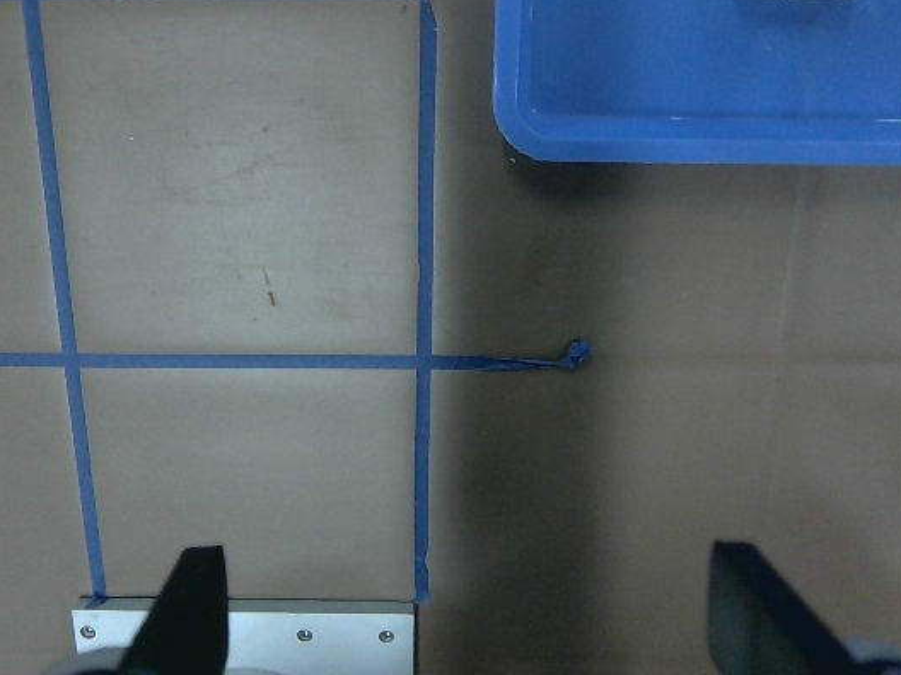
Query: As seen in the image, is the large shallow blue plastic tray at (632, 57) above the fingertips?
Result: yes
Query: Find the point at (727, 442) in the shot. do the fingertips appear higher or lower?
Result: lower
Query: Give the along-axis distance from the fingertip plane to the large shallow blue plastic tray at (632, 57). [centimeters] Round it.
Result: 34cm
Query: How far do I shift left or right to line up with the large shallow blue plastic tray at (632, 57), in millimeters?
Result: 119mm right
